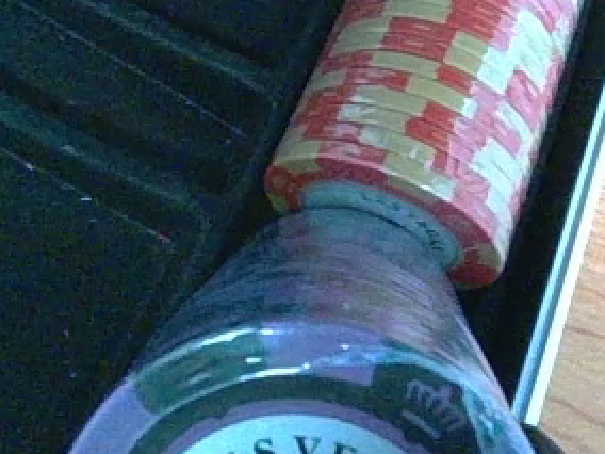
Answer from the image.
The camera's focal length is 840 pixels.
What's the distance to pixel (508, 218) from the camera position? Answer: Around 4.9 in.
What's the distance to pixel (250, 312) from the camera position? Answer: Around 2.9 in.
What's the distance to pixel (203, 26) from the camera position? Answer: Around 6.0 in.
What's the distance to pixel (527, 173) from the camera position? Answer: Around 5.1 in.
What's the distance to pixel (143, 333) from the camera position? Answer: Around 5.2 in.
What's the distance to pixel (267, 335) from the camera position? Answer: Around 2.7 in.
